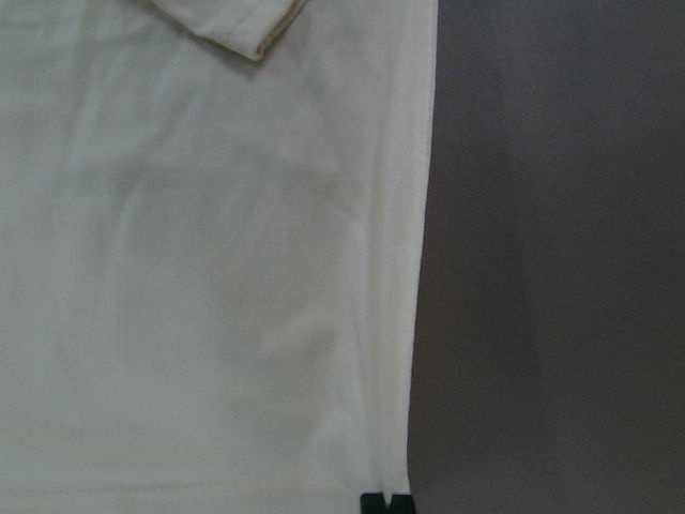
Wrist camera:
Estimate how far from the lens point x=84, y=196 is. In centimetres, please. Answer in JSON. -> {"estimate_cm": 20.3}
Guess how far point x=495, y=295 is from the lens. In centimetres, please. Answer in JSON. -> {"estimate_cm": 19.5}
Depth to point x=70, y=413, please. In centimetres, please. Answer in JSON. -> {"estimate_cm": 20.1}
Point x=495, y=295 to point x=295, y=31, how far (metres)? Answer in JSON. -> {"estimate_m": 0.130}
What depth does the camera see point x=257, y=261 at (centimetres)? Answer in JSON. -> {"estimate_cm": 19.8}
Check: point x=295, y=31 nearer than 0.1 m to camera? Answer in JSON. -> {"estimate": false}
